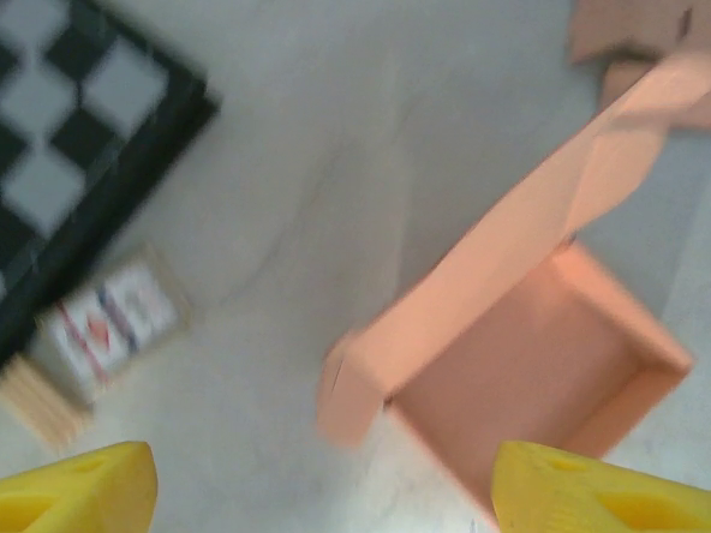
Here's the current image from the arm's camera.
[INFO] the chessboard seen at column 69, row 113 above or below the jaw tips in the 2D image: above
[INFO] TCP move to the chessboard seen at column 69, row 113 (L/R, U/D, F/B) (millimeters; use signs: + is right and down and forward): -159, -43, 248
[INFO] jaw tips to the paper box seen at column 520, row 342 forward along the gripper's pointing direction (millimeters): 202
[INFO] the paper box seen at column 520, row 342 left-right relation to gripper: right
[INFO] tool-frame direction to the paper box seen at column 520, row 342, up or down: down
